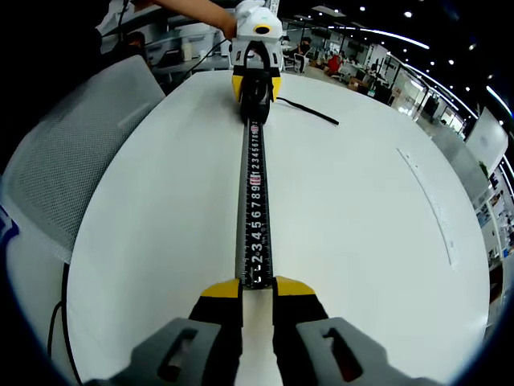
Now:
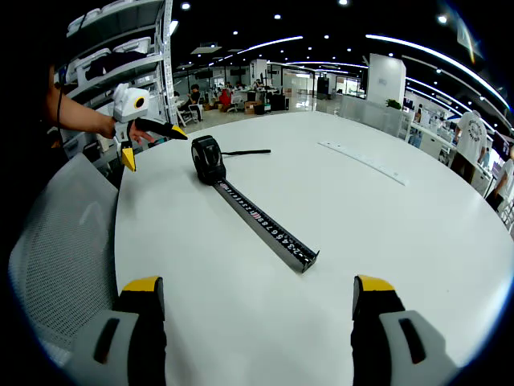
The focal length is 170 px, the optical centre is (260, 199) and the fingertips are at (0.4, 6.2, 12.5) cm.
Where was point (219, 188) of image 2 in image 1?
[247, 129]
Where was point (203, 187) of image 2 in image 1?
[236, 123]
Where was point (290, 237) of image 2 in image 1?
[266, 234]
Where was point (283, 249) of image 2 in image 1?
[243, 244]
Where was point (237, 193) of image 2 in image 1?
[260, 142]
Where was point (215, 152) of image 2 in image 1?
[261, 86]
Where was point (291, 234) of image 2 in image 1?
[269, 231]
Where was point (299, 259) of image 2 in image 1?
[249, 272]
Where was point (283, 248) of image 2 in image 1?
[245, 242]
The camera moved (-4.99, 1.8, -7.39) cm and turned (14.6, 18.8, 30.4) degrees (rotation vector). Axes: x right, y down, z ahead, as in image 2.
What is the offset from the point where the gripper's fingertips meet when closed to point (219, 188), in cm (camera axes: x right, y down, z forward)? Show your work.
In image 1: (247, 129)
Lens distortion: small
With the camera's turn undone = (247, 129) rotated by (-14.6, -18.8, -30.4) degrees = (167, 201)
Shift in x = 167 - 219 = -52 px
Pixels from centre = 167 - 260 = -93 px
Depth = (focal length * move right - pixels from centre * move ahead) / shift = (170 * (-4.99) - (-93) * (-7.39)) / (-52) = (-848.3 - 687.27) / (-52) = -1535.57 / (-52) = 29.5 cm
Right of the camera = (x - centre x) * depth / focal length = (219 - 260) * 29.5 / 170 = -7.1 cm
Down from the camera = (y - centre y) * depth / focal length = (188 - 199) * 29.5 / 170 = -1.9 cm
From the fingertips = (right, down, depth) - fingertips = (-7.1, -1.9, 29.5) - (0.4, 6.2, 12.5) = (-7.5, -8.1, 17.0) cm
If I closed now, would that point be between the fingertips? no
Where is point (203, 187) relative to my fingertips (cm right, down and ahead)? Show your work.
In image 1: (236, 123)
Lens distortion: small
With the camera's turn undone = (236, 123) rotated by (-14.6, -18.8, -30.4) degrees = (152, 201)
Shift in x = 152 - 203 = -51 px
Pixels from centre = 152 - 260 = -108 px
Depth = (focal length * move right - pixels from centre * move ahead) / shift = (170 * (-4.99) - (-108) * (-7.39)) / (-51) = (-848.3 - 798.12) / (-51) = -1646.42 / (-51) = 32.3 cm
Right of the camera: about -11.2 cm
Down from the camera: about -2.3 cm
From the fingertips = (right, down, depth) - fingertips = (-11.2, -2.3, 32.3) - (0.4, 6.2, 12.5) = (-11.6, -8.5, 19.8) cm
If I closed now, would that point be between the fingertips? no
